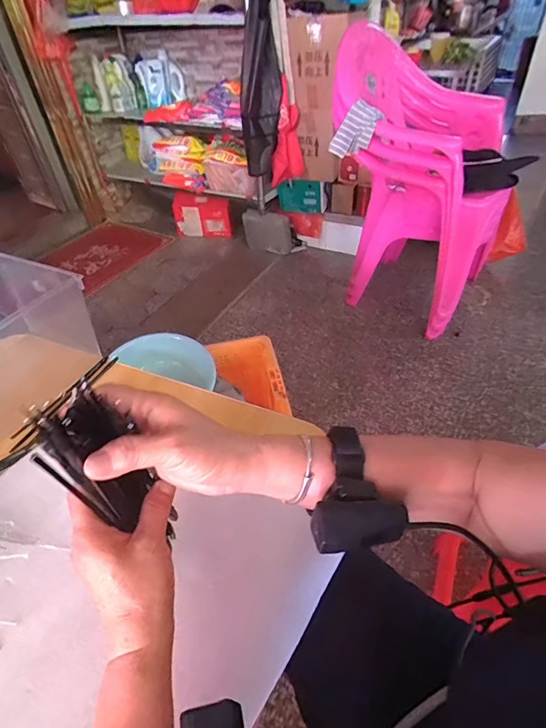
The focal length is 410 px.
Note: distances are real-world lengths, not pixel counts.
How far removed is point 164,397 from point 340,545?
0.167 metres

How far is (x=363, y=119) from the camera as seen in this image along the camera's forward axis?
4.401ft

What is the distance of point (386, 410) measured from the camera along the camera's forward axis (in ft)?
4.819

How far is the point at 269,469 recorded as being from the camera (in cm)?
31.9

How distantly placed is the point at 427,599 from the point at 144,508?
0.415 m

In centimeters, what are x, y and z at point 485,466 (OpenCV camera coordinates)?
(18.0, 8.7, 34.9)

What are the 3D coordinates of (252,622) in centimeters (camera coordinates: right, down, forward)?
(-1.9, 23.1, 36.9)

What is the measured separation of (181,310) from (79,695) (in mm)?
1979

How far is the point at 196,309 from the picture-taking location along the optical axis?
2219 millimetres

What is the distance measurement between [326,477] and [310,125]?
204.1 cm

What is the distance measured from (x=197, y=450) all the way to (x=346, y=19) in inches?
78.60

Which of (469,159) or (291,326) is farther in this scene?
(291,326)

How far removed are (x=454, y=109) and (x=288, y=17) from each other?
2.633 feet

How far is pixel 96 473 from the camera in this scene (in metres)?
0.267

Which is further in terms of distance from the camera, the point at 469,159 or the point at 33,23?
the point at 33,23

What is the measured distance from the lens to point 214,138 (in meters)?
2.201

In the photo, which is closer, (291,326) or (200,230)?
(291,326)

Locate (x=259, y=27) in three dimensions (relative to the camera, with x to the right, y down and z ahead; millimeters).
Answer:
(-54, -1397, 1714)

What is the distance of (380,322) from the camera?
186.3cm

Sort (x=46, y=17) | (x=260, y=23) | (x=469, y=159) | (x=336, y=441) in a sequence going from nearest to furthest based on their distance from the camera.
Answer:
(x=336, y=441) < (x=469, y=159) < (x=260, y=23) < (x=46, y=17)

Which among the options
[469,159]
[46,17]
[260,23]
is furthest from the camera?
[46,17]

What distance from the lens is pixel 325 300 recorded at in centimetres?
206.3

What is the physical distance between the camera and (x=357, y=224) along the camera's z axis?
2.272m
